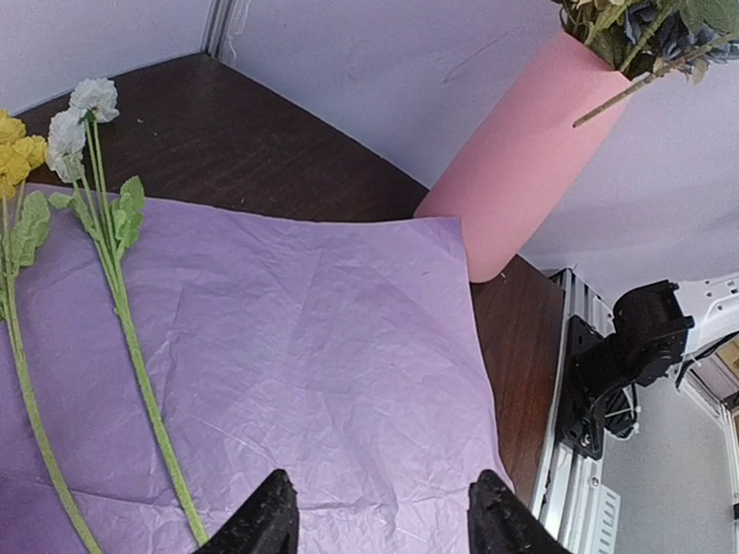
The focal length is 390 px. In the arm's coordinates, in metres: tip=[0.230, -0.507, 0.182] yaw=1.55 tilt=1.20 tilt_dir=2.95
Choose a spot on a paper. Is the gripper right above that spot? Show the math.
Paper: at (312, 351)
Where the gripper would land: (278, 534)
Gap right in the picture: about 0.007 m
Gap up in the picture: about 0.140 m
Picture right, in the arm's axes = (cos(yaw), sin(yaw)) = (cos(1.55), sin(1.55)) = (0.021, 1.000)
Picture up, in the arm's axes = (-sin(yaw), cos(yaw)) = (-1.000, 0.021)
Move = gap right * picture right + gap up * picture up = 0.007 * (0.021, 1.000) + 0.140 * (-1.000, 0.021) = (-0.140, 0.010) m
Goal = tip + move = (0.230, -0.507) + (-0.140, 0.010) = (0.090, -0.497) m
Length of the move = sqrt((-0.140)^2 + 0.010^2) = 0.140 m
Lined up (within 0.02 m)? 0.140 >= 0.02, so no
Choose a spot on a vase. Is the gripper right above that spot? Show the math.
Vase: at (527, 155)
Where the gripper would land: (278, 534)
Gap right in the picture: about 0.134 m
Gap up in the picture: about 0.275 m
Picture right, in the arm's axes = (cos(yaw), sin(yaw)) = (cos(1.55), sin(1.55)) = (0.021, 1.000)
Picture up, in the arm's axes = (-sin(yaw), cos(yaw)) = (-1.000, 0.021)
Move = gap right * picture right + gap up * picture up = 0.134 * (0.021, 1.000) + 0.275 * (-1.000, 0.021) = (-0.272, 0.140) m
Goal = tip + move = (0.230, -0.507) + (-0.272, 0.140) = (-0.042, -0.367) m
Length of the move = sqrt((-0.272)^2 + 0.140^2) = 0.306 m
Lined up (within 0.02 m)? 0.306 >= 0.02, so no
